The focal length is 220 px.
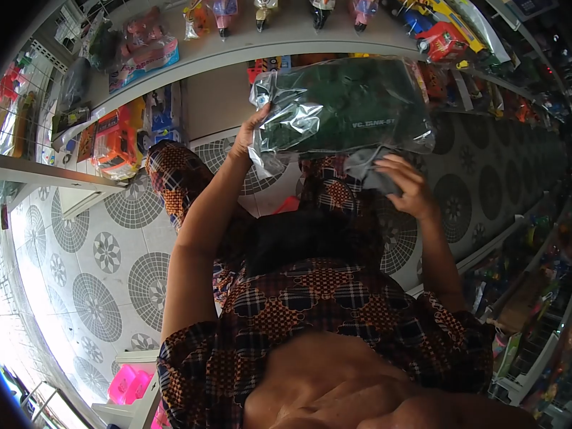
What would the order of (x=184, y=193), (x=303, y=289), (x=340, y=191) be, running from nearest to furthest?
(x=303, y=289) → (x=184, y=193) → (x=340, y=191)

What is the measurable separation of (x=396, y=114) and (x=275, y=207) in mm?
608

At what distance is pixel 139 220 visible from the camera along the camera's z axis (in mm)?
754

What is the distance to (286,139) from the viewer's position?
0.349 m

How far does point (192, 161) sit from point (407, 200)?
1.328 feet

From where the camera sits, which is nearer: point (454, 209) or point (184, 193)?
point (184, 193)

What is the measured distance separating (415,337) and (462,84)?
98.7 centimetres

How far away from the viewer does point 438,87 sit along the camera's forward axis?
1.845 ft

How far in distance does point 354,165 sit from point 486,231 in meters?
1.306

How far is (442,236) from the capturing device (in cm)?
32.3

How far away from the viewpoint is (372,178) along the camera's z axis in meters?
0.340

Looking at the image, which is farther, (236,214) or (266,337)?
(236,214)

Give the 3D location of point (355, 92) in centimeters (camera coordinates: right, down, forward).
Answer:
(10.0, -18.4, 28.4)

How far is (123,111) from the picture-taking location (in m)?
0.455

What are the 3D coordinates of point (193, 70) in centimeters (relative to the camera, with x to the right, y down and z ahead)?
(-34.1, -51.3, 61.5)

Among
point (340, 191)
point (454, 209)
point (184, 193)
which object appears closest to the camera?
point (184, 193)

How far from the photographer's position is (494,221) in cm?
97.9

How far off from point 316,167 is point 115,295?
3.237 ft

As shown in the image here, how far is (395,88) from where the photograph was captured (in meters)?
0.273

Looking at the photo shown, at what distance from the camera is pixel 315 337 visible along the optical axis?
204 mm

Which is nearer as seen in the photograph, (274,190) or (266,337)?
(266,337)

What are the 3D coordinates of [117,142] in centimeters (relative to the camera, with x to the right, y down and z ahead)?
(-47.2, -20.2, 45.8)

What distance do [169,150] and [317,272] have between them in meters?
0.347
